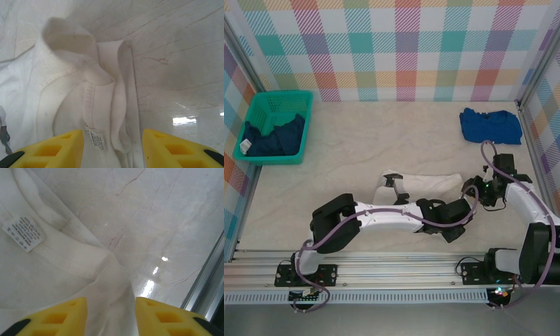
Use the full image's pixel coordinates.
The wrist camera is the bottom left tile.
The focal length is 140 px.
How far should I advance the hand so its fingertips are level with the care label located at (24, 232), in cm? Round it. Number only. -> 7
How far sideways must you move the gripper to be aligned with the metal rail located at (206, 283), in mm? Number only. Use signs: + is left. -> -104
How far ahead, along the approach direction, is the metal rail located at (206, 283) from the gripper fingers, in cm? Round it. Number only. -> 5
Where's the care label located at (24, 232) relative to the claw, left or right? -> left
